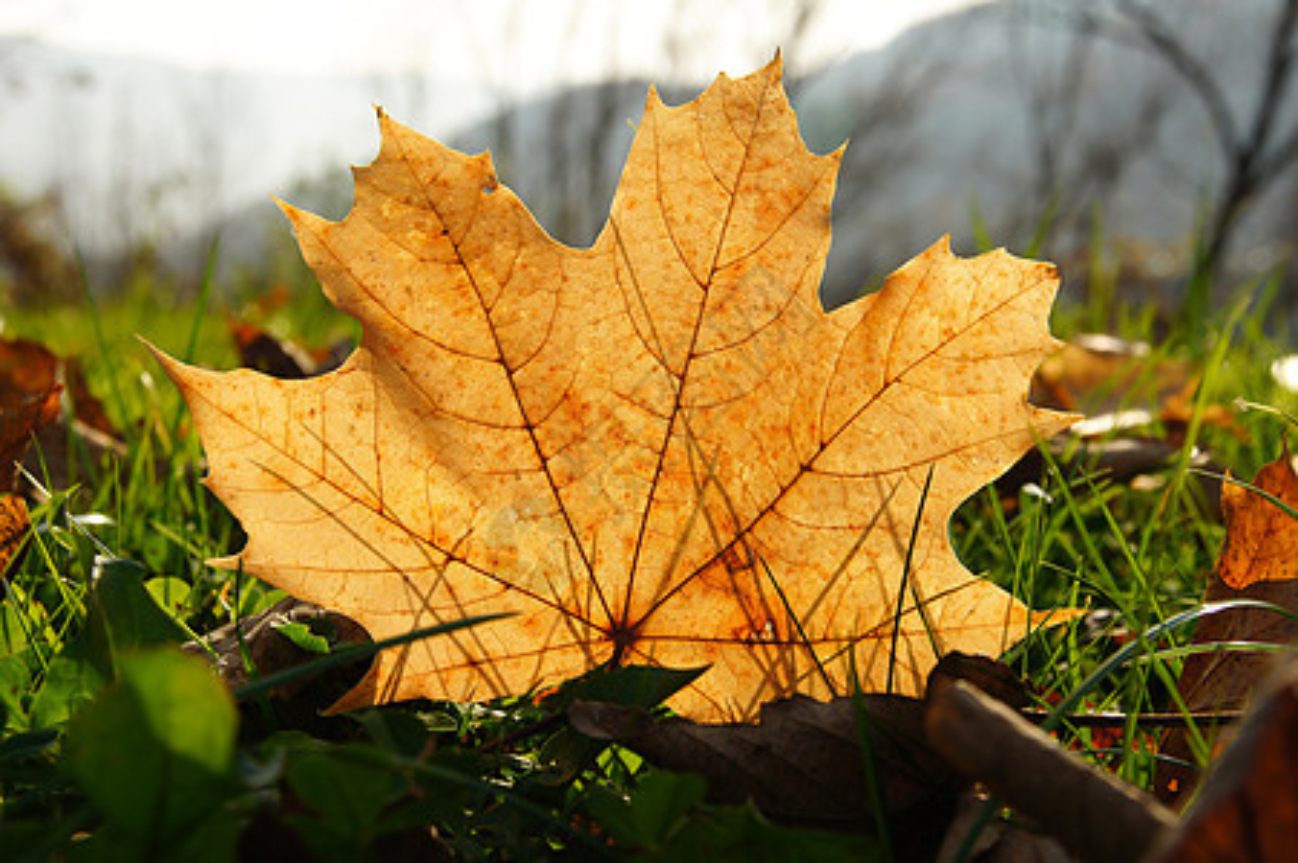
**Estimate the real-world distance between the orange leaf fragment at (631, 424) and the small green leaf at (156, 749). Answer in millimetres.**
106mm

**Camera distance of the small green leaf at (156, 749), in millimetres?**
178mm

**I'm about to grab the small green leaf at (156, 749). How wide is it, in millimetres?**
24mm

